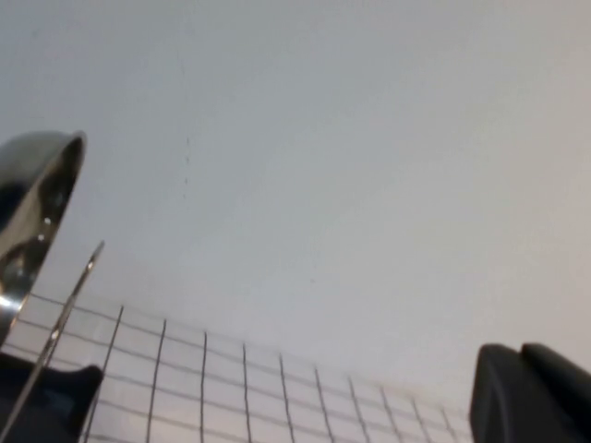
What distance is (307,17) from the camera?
530 millimetres

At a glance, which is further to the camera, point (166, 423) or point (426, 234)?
point (426, 234)

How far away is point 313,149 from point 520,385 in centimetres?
51.1

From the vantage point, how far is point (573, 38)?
579 mm

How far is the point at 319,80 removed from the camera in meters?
0.560

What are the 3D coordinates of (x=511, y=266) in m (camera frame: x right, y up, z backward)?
(0.272, -0.041, -0.706)

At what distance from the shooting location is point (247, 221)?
620 millimetres

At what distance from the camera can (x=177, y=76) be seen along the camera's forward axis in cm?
53.9

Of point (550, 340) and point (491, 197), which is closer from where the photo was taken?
point (491, 197)

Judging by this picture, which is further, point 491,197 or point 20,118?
point 491,197

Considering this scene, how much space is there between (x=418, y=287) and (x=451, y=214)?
104 mm

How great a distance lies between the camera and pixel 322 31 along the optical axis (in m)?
0.538

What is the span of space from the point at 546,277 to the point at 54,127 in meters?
0.604

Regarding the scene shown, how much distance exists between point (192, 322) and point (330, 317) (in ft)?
0.555

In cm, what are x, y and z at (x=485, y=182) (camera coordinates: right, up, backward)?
(21.9, 5.9, -64.4)

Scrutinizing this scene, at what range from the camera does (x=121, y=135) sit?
55.8 centimetres

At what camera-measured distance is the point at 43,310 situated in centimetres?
56.6

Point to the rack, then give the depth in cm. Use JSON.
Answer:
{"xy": [46, 398], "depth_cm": 46.2}
